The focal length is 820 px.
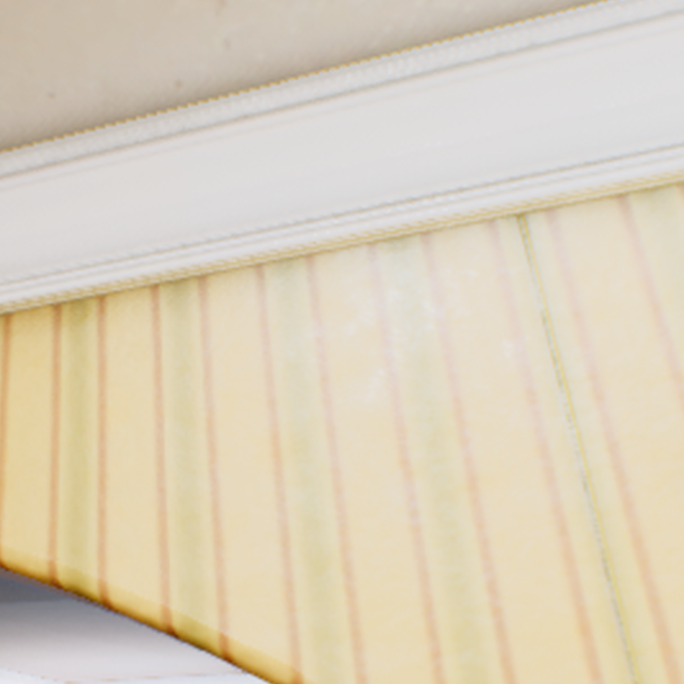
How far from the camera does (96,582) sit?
40.9 inches

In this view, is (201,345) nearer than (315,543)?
No

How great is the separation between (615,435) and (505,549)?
190mm

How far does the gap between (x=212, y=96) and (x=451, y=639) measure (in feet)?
2.64

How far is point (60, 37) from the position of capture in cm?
107

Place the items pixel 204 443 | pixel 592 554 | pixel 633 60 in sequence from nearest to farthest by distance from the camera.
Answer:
pixel 592 554 < pixel 204 443 < pixel 633 60

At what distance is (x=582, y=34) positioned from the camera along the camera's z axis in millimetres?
1204

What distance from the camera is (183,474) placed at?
1.10 m

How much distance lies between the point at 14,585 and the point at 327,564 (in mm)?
3401

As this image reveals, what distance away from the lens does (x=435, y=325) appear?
3.82ft

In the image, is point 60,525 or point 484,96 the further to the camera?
point 484,96

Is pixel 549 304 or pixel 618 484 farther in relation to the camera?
pixel 549 304

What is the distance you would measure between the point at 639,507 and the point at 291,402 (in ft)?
1.40

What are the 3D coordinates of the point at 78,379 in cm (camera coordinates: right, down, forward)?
(-40, 6, 118)

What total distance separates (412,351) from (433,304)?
0.07m

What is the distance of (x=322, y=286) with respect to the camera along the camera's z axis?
1.21m

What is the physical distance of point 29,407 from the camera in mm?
1166

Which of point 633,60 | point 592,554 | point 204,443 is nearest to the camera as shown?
point 592,554

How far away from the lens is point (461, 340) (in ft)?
3.78

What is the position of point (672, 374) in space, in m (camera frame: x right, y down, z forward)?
(0.38, 0.05, 1.11)

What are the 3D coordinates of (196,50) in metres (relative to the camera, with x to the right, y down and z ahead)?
(-0.20, -0.39, 1.14)

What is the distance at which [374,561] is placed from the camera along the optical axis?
3.37 ft

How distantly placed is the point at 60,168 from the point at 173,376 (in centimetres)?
37
